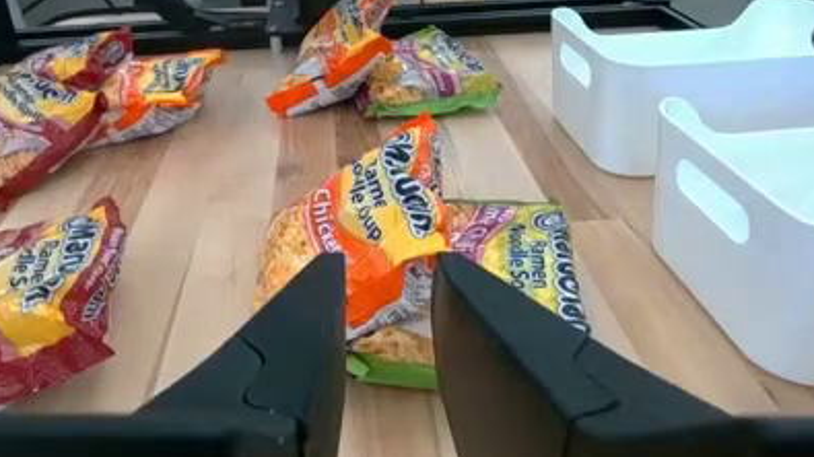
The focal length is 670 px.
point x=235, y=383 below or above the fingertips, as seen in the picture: Below
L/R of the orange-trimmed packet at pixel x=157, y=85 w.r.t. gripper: Left
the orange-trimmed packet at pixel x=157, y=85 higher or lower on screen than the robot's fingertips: Higher
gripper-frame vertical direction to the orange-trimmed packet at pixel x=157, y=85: Down
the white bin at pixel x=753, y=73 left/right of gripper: Right
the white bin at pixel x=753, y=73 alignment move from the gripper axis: 253 millimetres to the right, 34 millimetres down
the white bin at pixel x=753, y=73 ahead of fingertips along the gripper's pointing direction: 312 millimetres
